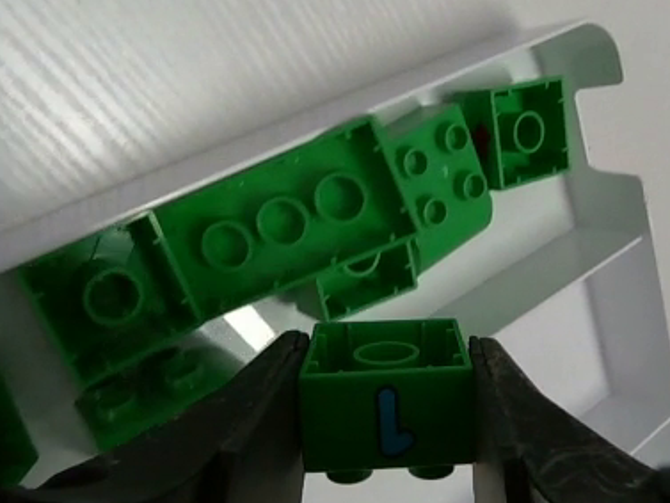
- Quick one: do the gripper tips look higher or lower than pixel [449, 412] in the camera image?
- Higher.
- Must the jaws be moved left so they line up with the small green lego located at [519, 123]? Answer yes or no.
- No.
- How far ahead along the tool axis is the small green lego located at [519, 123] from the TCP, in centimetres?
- Around 10 cm.
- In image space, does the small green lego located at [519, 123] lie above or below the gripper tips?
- Above.
